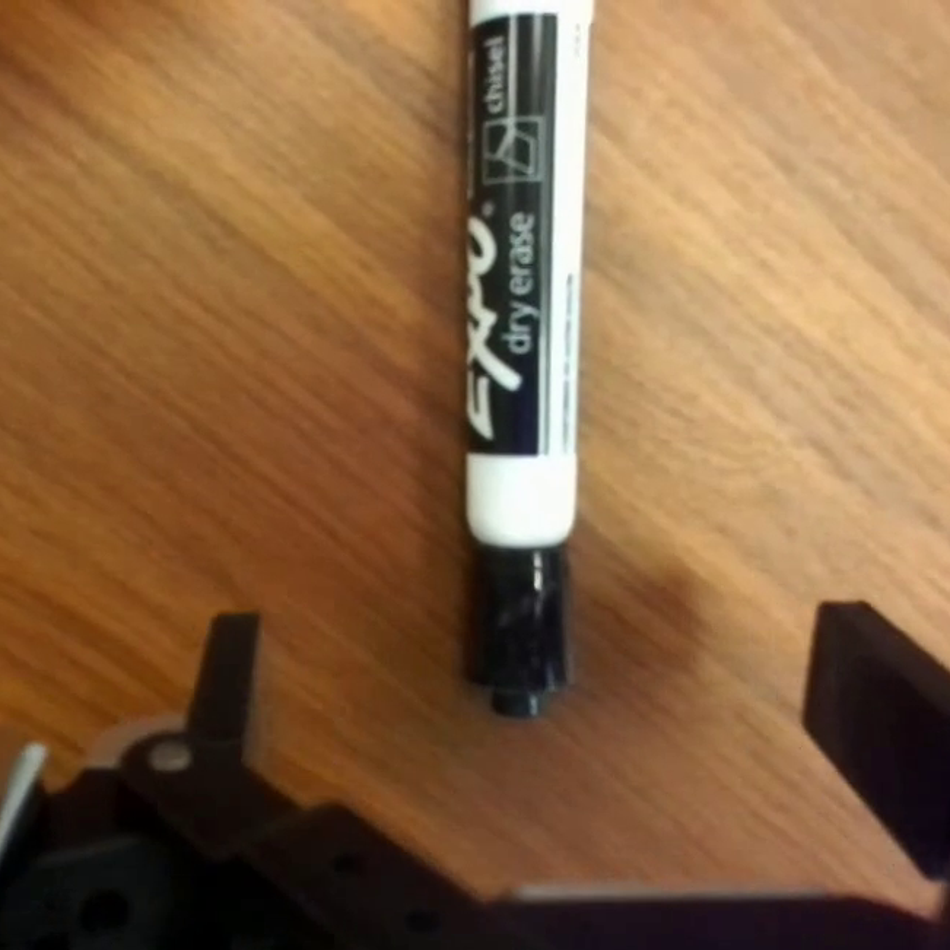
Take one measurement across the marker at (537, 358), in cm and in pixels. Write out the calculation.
True size: about 1.7 cm
Edge pixels: (467, 357), (577, 359)
Apparent size = sqrt((577 - 467)^2 + (359 - 357)^2) = 110 px
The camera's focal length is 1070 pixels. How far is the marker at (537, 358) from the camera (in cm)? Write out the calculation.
Distance from the camera = focal length * true size / apparent size = 1070 * 1.7 / 110 = 16.5 cm
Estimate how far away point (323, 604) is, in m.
0.186
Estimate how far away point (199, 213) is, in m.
0.176
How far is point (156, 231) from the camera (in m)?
0.176
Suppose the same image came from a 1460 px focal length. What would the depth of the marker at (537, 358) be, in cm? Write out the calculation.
Distance from the camera = focal length * true size / apparent size = 1460 * 1.7 / 110 = 22.6 cm
